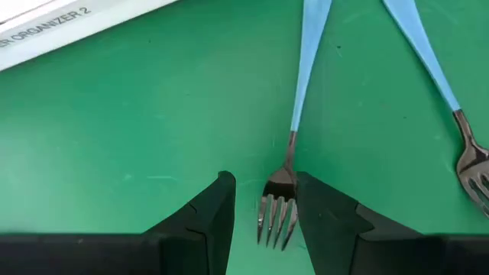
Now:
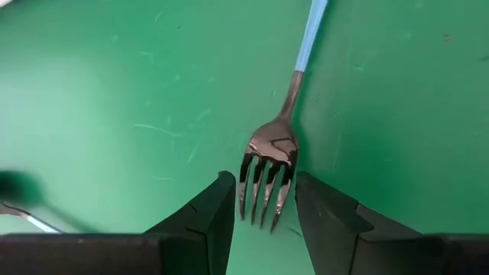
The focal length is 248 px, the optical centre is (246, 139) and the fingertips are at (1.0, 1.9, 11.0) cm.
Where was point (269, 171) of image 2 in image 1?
[280, 207]
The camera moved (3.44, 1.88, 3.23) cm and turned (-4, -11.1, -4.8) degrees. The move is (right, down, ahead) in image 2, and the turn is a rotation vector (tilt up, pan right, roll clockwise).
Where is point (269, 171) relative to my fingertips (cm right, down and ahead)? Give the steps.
In image 1: (280, 207)
Lens distortion: small
With the camera's turn undone = (280, 207) rotated by (4, 11.1, 4.8) degrees = (324, 196)
Shift in x = 324 - 269 = 55 px
Pixels from centre = 324 - 246 = 78 px
Depth = (focal length * move right - pixels from centre * move ahead) / shift = (248 * 3.44 - 78 * 3.23) / 55 = (853.12 - 251.94) / 55 = 601.18 / 55 = 10.9 cm
Right of the camera = (x - centre x) * depth / focal length = (269 - 246) * 10.9 / 248 = 1.0 cm
Down from the camera = (y - centre y) * depth / focal length = (171 - 139) * 10.9 / 248 = 1.4 cm
From the fingertips = (right, down, depth) - fingertips = (1.0, 1.4, 10.9) - (1.0, 1.9, 11.0) = (0.0, -0.5, -0.1) cm
Between the fingers? yes
